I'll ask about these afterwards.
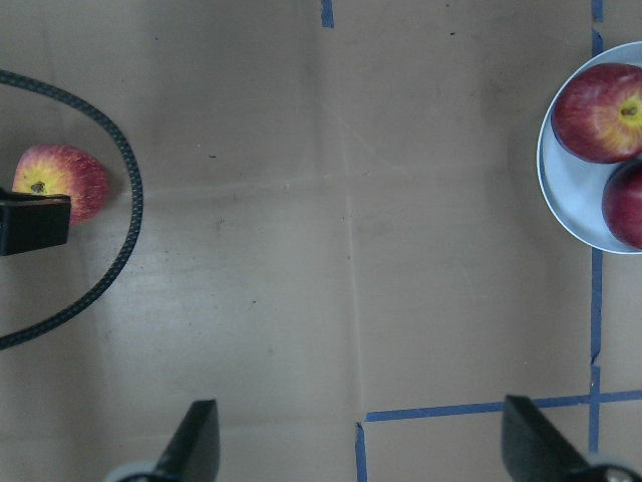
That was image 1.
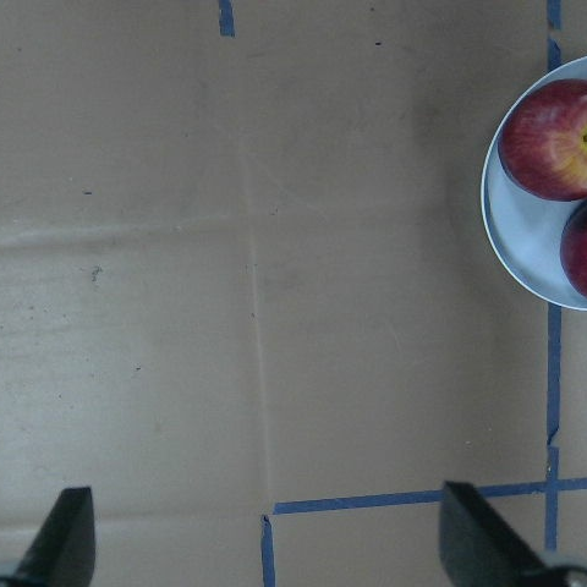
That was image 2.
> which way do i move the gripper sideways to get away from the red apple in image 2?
Left.
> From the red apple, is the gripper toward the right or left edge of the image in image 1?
Right.
